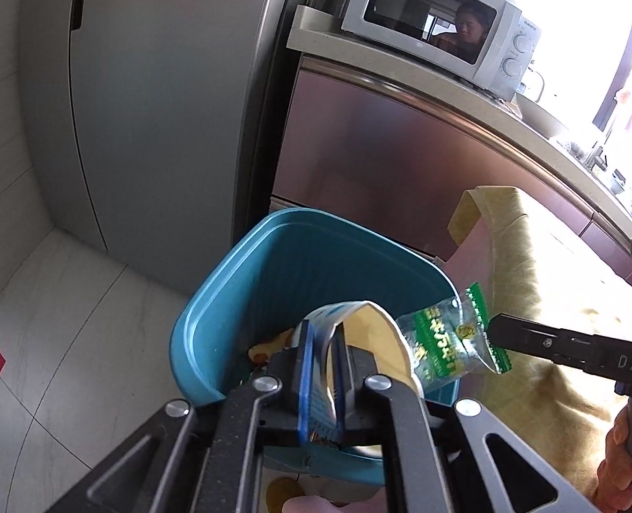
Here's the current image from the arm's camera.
The range from the camera to the spot at pixel (385, 193) is 55 centimetres.
Along the camera's viewing axis, the spot at pixel (96, 388) is 59 centimetres out.
Between the spot at pixel (477, 32) and the spot at pixel (252, 345), the more distant from the lens is the spot at pixel (477, 32).
In this image, the depth of the spot at pixel (302, 422) is roughly 7 centimetres.
The camera sees the spot at pixel (371, 159) at a depth of 51 centimetres.
